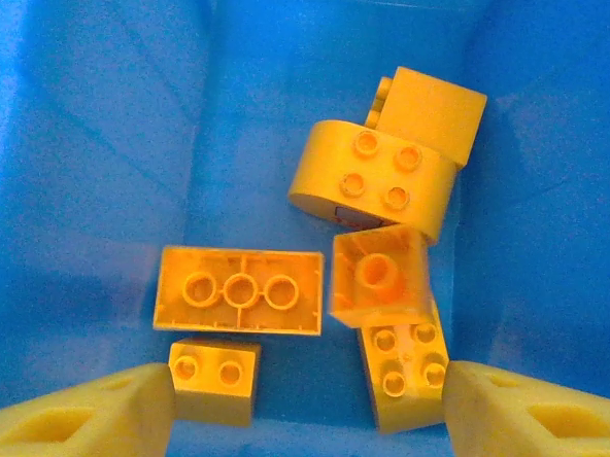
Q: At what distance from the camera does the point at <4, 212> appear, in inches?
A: 3.2 in, roughly.
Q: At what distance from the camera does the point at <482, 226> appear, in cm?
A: It's roughly 16.2 cm from the lens.
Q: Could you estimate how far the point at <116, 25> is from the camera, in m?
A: Roughly 0.116 m.
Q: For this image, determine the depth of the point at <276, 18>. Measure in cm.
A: Maybe 19.9 cm.
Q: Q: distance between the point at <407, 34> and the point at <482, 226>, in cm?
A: 10.3 cm or so.
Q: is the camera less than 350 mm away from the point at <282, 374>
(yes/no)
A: yes
